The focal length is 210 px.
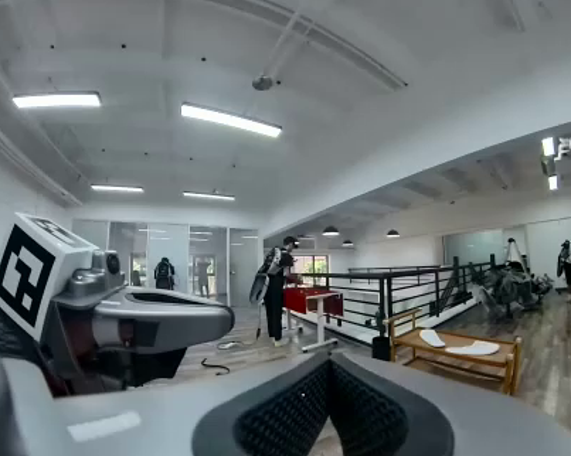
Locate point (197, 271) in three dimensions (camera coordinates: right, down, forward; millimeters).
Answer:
(-2476, 1163, 5891)

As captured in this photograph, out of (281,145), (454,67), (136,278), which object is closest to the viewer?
(454,67)

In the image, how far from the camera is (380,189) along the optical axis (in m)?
2.640

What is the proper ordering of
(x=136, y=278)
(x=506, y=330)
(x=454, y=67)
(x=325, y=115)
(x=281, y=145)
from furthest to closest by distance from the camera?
(x=136, y=278) → (x=281, y=145) → (x=325, y=115) → (x=506, y=330) → (x=454, y=67)

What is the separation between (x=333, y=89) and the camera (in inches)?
110.42

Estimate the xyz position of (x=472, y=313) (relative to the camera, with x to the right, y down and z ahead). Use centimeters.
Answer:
(362.8, 167.8, 298.9)

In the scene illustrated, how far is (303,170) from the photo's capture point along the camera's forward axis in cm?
463.3

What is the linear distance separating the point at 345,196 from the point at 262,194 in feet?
12.501

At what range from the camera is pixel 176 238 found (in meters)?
5.773

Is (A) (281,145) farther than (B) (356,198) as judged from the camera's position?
Yes

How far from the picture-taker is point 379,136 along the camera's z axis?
2668 millimetres

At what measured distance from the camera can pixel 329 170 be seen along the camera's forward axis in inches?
147.42

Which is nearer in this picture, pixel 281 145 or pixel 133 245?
pixel 281 145

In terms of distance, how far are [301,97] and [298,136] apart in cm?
108.2

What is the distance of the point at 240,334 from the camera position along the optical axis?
11.370 ft

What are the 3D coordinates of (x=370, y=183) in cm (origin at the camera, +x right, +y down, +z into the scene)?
(114.7, -63.5, 276.4)

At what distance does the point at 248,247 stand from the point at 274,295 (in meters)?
3.704

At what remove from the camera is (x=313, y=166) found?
425.9 centimetres

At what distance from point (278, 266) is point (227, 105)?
2674 mm

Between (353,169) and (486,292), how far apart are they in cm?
301.4

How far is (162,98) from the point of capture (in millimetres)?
3022

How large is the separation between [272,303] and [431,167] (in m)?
2.606

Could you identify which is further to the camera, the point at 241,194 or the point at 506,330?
the point at 241,194
